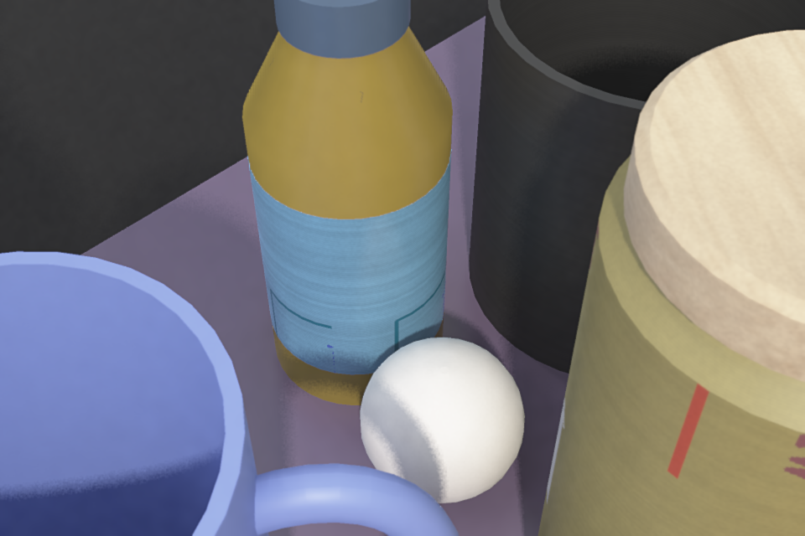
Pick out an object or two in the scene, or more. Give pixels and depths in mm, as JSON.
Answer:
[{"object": "ball", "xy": [443, 418], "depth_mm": 259}]

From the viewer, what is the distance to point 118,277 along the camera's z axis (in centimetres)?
18.9

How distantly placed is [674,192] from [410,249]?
12.1cm

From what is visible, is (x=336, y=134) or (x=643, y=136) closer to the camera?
(x=643, y=136)

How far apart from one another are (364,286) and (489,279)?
5.9 cm

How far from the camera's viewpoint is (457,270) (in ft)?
1.130

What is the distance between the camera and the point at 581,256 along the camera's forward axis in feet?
0.920

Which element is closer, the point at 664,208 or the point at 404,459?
the point at 664,208

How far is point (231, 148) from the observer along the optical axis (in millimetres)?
831

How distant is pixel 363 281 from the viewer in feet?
0.884

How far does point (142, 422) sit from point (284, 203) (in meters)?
0.063

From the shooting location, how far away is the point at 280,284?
28.3cm

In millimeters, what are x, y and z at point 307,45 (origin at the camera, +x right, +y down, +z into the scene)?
(-20, -48, 231)

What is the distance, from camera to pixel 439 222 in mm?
273

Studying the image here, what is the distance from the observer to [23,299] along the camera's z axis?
0.198 m

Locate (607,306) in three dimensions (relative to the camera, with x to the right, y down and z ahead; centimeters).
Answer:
(3.3, 0.6, 17.1)

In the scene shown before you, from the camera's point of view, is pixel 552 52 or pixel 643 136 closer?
pixel 643 136

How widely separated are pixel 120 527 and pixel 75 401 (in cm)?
5.3
